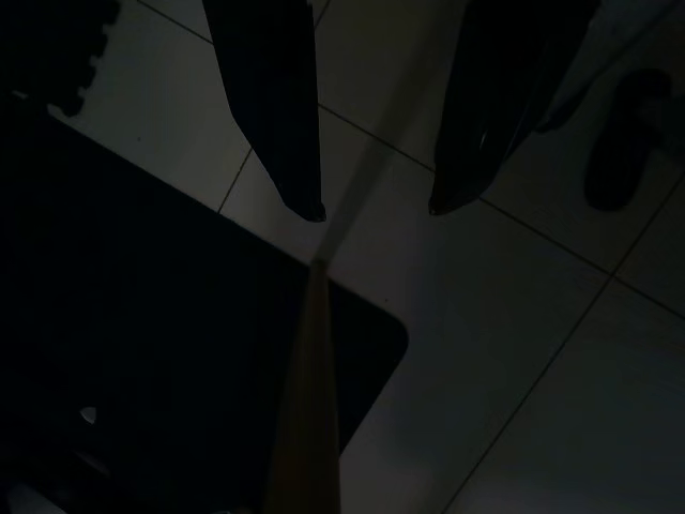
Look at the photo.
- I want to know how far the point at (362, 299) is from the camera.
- 70.3cm
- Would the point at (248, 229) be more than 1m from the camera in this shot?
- no
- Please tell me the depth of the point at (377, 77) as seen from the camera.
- 65.4cm
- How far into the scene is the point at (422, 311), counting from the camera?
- 69.6cm
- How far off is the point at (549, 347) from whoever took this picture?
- 67.9cm
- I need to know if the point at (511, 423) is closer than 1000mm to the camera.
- yes
